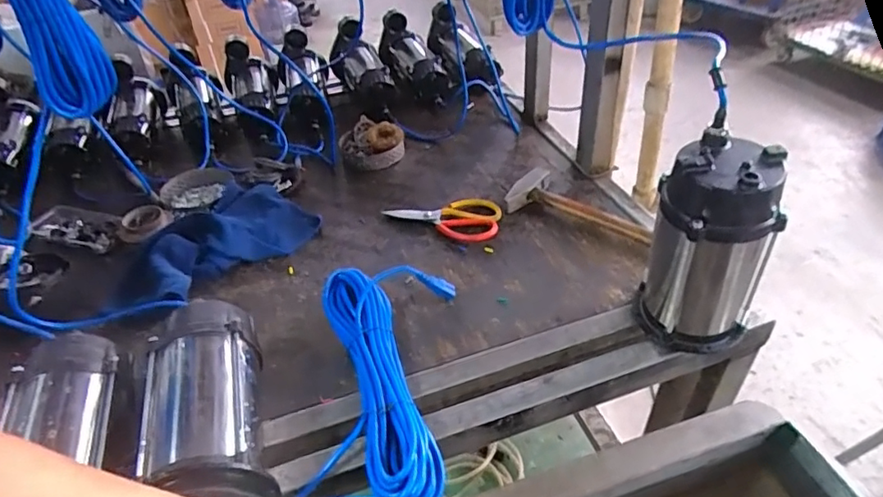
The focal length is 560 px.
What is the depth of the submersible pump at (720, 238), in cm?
69.1
